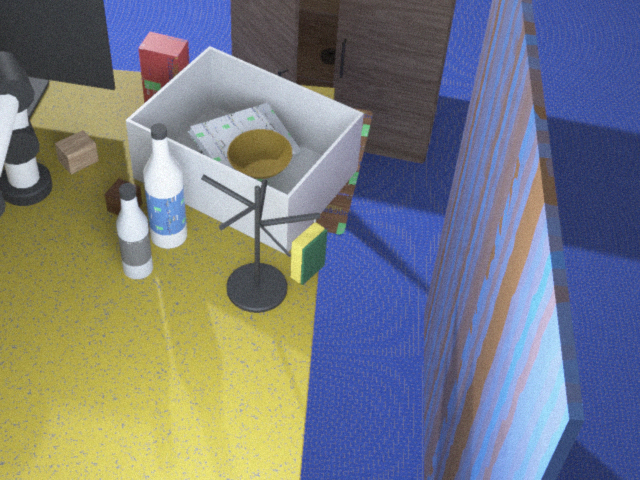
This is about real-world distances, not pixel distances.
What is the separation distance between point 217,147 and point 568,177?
5.951ft

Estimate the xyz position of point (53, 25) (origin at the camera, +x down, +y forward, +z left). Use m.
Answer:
(-0.466, 2.134, 0.579)

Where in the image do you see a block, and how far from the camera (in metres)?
(76, 152), 2.135 metres

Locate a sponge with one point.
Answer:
(308, 253)

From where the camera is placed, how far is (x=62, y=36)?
7.063 ft

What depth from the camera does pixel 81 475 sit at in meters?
1.696

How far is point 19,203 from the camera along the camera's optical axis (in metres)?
2.087

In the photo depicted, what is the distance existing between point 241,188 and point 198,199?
148 mm

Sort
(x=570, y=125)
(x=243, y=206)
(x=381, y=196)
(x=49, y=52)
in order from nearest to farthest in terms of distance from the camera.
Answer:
(x=243, y=206), (x=49, y=52), (x=381, y=196), (x=570, y=125)

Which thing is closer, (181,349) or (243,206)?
(181,349)

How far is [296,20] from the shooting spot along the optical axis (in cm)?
291.4

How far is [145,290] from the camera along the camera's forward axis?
6.454 feet

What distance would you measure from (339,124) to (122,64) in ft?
6.185

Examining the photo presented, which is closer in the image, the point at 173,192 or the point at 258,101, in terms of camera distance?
the point at 173,192

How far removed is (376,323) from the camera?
9.989ft

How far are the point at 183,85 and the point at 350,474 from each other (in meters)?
1.183

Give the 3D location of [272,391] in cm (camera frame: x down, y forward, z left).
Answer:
(28.2, 182.7, 8.8)

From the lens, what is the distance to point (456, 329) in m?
2.322

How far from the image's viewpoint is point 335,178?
6.941ft
